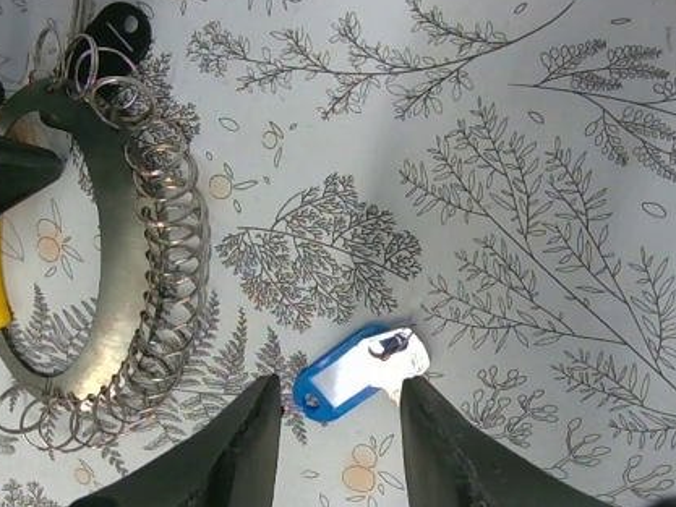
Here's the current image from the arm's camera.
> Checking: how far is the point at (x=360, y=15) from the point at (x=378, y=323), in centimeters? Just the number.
10.5
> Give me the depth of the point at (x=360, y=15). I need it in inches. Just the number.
8.6
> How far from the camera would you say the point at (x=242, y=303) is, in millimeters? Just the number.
241
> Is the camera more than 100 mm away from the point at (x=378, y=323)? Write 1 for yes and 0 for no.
1
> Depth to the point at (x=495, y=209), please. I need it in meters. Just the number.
0.213
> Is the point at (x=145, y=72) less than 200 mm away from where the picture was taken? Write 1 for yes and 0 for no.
0
